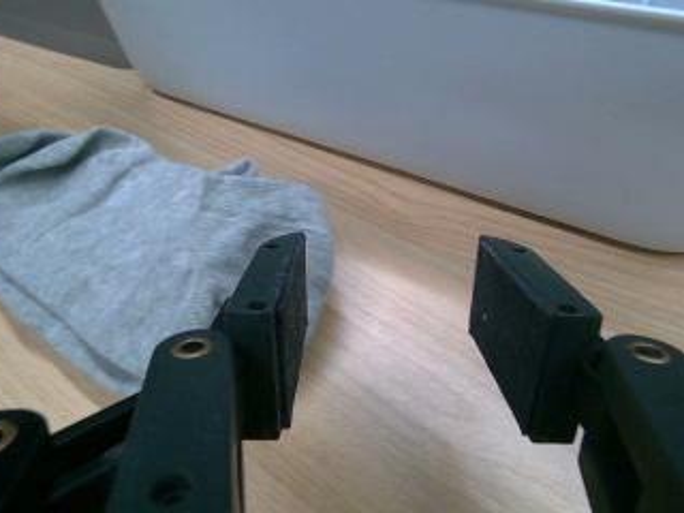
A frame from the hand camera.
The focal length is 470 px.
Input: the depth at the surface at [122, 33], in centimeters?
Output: 23.3 centimeters.
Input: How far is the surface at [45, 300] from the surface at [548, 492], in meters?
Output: 0.163 meters.
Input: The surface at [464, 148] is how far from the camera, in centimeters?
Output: 16.5 centimeters.
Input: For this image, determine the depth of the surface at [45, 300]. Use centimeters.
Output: 15.7 centimeters.
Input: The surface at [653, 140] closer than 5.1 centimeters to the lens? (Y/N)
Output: N.
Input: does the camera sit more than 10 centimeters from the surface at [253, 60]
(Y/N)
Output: Y.
